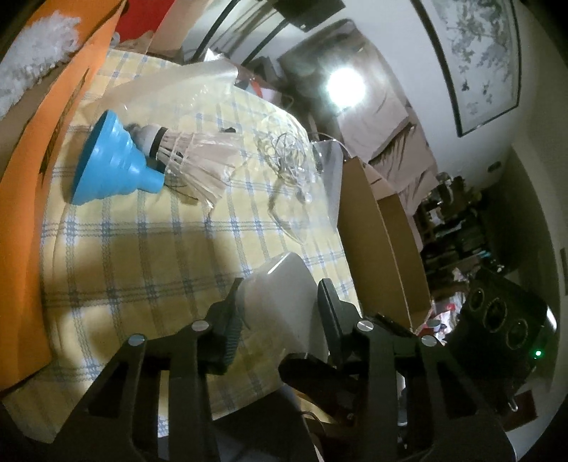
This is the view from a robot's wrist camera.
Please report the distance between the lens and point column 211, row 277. 16.6 cm
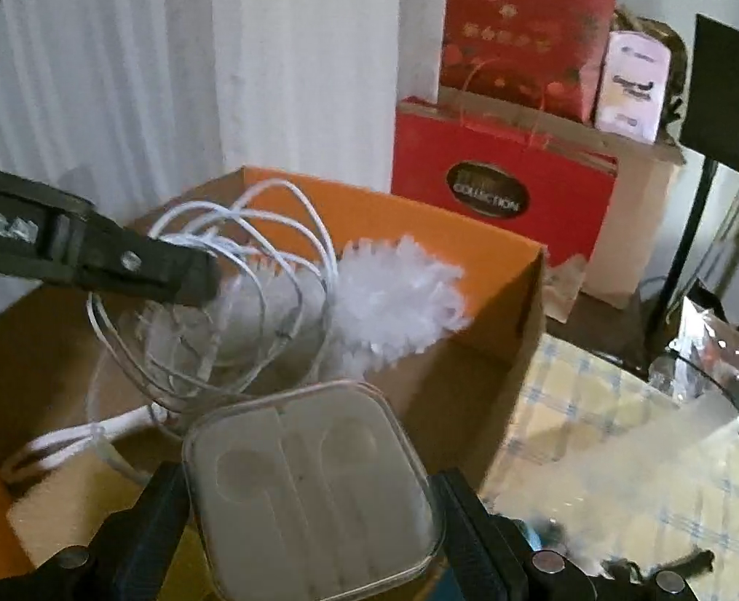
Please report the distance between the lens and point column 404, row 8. 54.4 cm
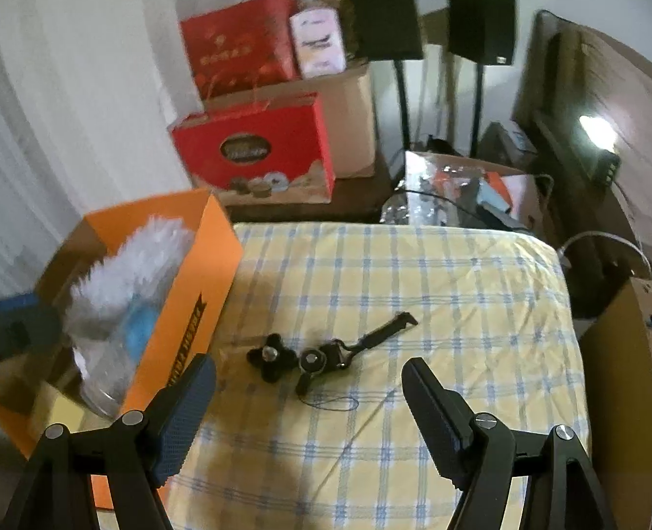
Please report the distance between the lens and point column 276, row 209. 69.2 cm
